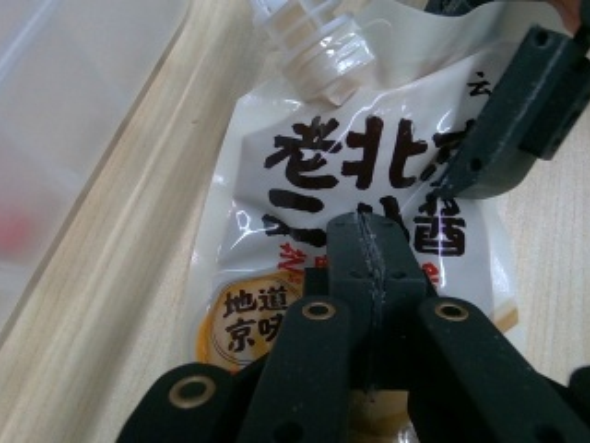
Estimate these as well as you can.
How far off is the surface at <233, 98> from whoever took this picture? Reply in plain English.
Answer:
The distance between the lens and the surface at <233, 98> is 0.13 m.
Which one is less deep in the scene, the surface at <360, 312> or the surface at <530, 283>? Reply in plain English.
Answer:
In this photo, of the surface at <360, 312> and the surface at <530, 283>, the one closer to the camera is the surface at <360, 312>.
In this picture, how far from the camera is the surface at <460, 239>? Reply in plain English.
Answer:
In camera coordinates, the surface at <460, 239> has a depth of 0.09 m.
What's the range from the camera to the surface at <128, 405>? Reply in plain English.
Answer:
From the viewpoint of this photo, the surface at <128, 405> is 0.10 m away.
i need the depth for the surface at <63, 113>
Reply in plain English.
Answer:
Looking through the camera, the surface at <63, 113> is about 0.09 m away.
Estimate the distance between the camera and the surface at <441, 283>. Reply in plain English.
Answer:
The distance between the camera and the surface at <441, 283> comes out to 0.08 m.
Quick check: how far is the surface at <441, 283> from the surface at <128, 405>? Reply in plain English.
Answer:
Taking depth into account, the surface at <441, 283> and the surface at <128, 405> are 0.08 m apart.
